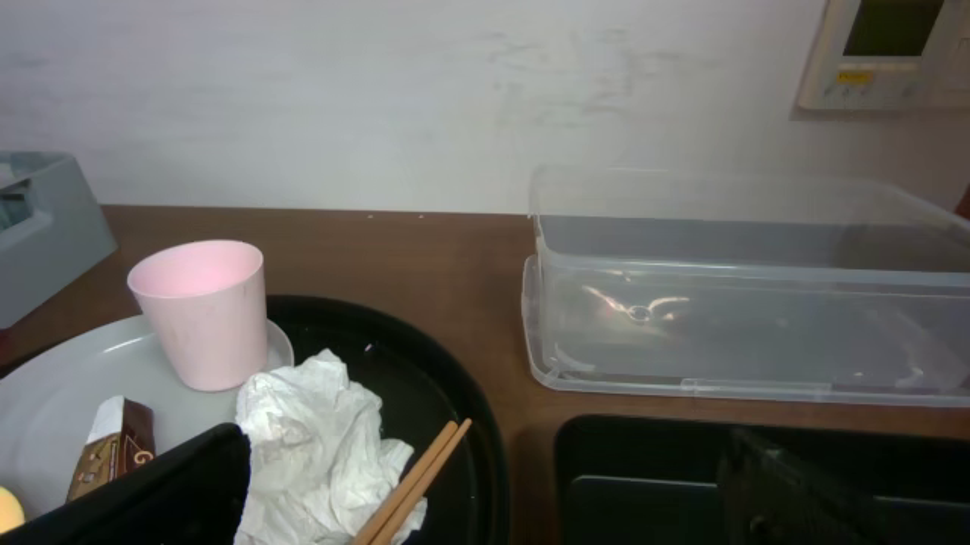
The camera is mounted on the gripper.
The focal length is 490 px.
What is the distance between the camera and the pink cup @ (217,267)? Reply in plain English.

Estimated at 342 millimetres.

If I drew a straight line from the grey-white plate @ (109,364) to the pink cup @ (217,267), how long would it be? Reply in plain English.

I'd say 110 millimetres.

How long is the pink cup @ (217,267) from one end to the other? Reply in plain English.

I'd guess 100 millimetres.

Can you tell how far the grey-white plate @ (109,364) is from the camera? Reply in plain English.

Its depth is about 352 millimetres.

